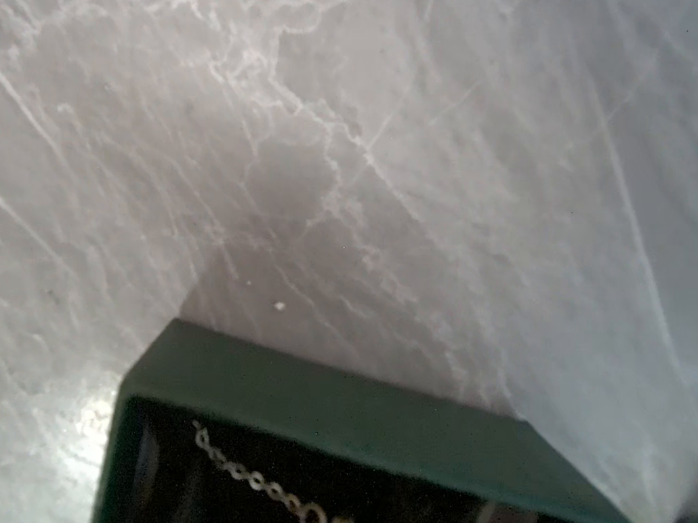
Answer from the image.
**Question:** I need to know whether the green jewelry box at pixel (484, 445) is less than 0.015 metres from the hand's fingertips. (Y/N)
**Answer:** N

